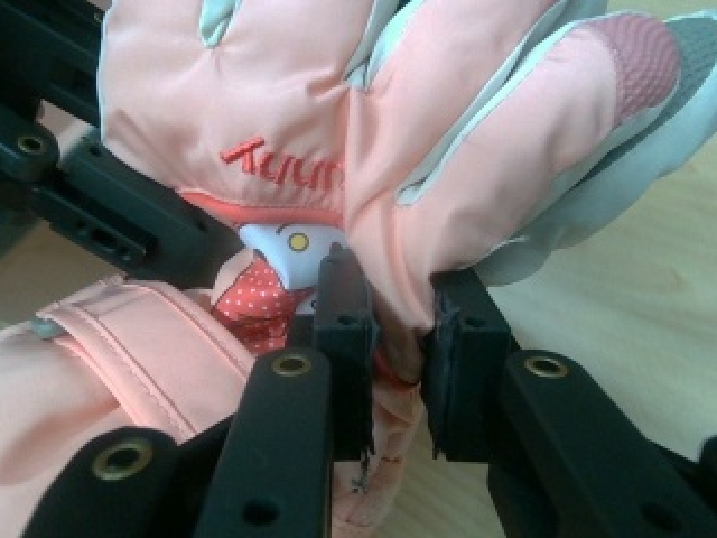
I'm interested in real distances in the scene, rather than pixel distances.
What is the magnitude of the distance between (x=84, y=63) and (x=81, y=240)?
5.1 cm

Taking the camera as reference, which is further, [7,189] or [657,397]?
[657,397]

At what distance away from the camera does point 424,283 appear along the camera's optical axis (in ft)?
0.298

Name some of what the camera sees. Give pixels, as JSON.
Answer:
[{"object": "glove", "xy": [317, 101]}]

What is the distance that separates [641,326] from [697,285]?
0.031 meters

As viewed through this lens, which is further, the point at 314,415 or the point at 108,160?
the point at 108,160

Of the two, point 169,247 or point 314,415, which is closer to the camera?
point 314,415

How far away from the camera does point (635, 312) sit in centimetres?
21.5

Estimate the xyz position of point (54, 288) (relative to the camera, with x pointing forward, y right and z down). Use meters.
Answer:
(0.259, -0.166, 0.010)

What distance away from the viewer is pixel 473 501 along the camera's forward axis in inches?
7.64

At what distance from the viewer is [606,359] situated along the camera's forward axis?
20.8 centimetres

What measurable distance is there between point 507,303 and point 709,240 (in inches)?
3.65

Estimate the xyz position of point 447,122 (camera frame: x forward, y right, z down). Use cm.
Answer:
(8.0, 1.4, -2.4)

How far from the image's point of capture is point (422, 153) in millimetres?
83

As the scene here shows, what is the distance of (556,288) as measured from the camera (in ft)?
0.750

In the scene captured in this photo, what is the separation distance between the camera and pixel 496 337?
75 mm

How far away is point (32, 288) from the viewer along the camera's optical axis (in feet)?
0.817
